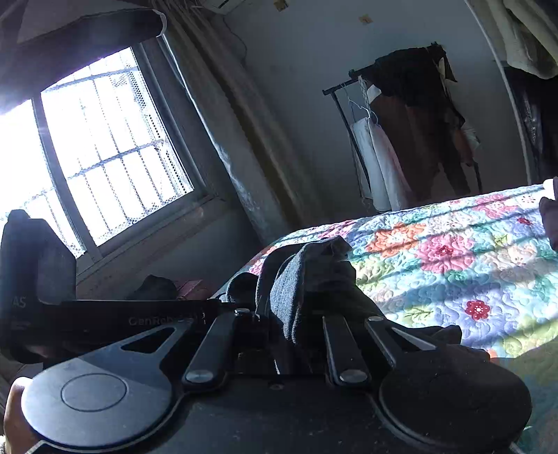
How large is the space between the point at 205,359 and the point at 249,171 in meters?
1.227

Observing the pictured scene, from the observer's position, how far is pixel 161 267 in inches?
42.32

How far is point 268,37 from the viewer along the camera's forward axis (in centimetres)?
118.6

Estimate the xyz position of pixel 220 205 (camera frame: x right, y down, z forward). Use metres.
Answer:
(-0.299, -0.197, 1.368)

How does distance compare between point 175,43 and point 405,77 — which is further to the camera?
point 175,43

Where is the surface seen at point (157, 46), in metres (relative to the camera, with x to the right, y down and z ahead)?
(-0.718, -1.187, 1.117)

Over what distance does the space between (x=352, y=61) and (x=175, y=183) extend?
3.870 ft

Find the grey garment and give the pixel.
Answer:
(307, 276)

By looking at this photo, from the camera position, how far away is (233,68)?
1.196 meters

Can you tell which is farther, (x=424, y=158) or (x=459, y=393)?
(x=424, y=158)

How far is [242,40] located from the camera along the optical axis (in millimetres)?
1264

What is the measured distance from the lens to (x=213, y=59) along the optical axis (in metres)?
1.128

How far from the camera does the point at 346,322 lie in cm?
8.7

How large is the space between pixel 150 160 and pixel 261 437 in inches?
62.76

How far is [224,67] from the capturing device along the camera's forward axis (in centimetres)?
115.6

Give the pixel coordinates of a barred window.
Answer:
[98,150]

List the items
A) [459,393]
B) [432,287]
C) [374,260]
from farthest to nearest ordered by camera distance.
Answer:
[374,260], [432,287], [459,393]

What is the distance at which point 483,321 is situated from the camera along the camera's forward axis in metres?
0.302

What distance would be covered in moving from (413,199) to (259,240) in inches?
33.24
